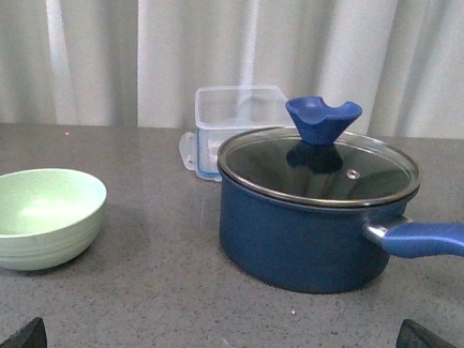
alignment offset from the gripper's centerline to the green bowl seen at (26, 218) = 0.16 m to the left; 0.13 m down
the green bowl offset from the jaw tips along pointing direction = 0.31 m
